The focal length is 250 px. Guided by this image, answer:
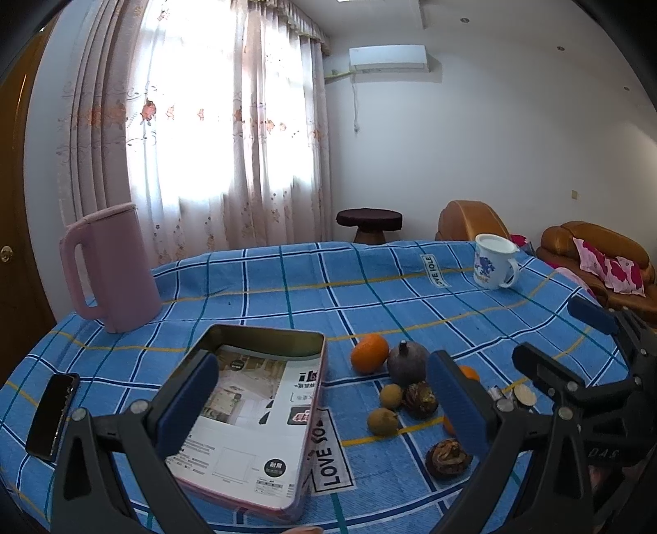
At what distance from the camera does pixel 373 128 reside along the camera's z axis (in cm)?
221.0

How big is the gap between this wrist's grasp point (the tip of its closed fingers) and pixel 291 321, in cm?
25.6

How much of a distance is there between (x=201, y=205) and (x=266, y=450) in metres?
1.27

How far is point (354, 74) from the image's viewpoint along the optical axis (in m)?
1.99

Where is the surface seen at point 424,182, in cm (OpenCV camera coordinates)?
(104.1, -99.7, 224.9)

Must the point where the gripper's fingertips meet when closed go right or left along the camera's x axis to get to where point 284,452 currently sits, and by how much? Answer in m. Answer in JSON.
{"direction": "left", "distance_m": 0.032}

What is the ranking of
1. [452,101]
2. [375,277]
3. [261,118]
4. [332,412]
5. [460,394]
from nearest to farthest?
[460,394]
[332,412]
[375,277]
[261,118]
[452,101]

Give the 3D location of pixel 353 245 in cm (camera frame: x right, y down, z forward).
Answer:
(6.8, -7.5, 53.2)

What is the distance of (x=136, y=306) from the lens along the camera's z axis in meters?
0.35

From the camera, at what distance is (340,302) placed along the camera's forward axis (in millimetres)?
426

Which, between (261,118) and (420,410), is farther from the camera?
(261,118)

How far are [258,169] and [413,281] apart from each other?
136.7 cm

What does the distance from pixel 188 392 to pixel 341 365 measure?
23.4 cm

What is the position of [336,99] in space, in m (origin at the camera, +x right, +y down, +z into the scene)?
(0.166, -1.942, 2.180)

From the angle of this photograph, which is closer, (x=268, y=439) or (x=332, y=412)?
(x=268, y=439)

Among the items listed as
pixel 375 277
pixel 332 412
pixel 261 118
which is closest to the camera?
pixel 332 412

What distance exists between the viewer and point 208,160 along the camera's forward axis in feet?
3.70

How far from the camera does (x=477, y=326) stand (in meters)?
0.33

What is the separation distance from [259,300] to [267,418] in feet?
0.81

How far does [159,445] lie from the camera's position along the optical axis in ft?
0.17

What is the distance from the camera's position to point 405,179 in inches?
91.01

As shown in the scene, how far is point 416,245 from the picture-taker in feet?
1.76

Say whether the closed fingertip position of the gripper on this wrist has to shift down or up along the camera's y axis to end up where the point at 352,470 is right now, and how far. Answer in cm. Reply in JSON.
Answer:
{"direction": "down", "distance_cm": 12.4}

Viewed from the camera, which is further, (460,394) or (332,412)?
(332,412)

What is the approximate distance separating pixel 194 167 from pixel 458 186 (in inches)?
91.17

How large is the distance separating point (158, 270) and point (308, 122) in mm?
2078

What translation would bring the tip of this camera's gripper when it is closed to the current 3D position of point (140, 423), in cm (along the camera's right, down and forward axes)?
(-5.6, 1.0, -7.7)
